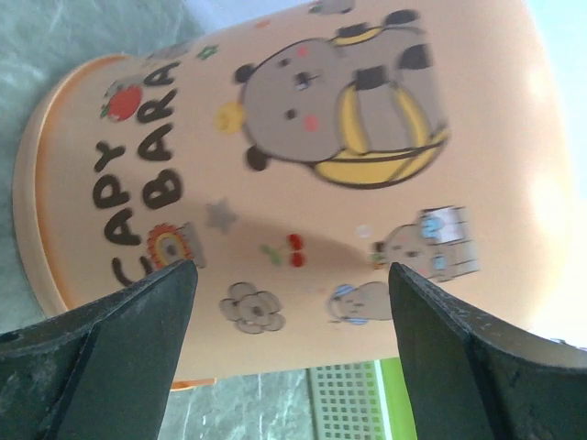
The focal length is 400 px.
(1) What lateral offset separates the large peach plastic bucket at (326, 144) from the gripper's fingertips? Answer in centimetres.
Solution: 1.3 centimetres right
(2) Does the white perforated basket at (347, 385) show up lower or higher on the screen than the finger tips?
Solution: lower
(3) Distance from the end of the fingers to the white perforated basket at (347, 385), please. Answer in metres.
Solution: 0.385 metres
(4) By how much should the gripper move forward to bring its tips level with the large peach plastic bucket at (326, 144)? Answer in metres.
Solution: 0.037 metres
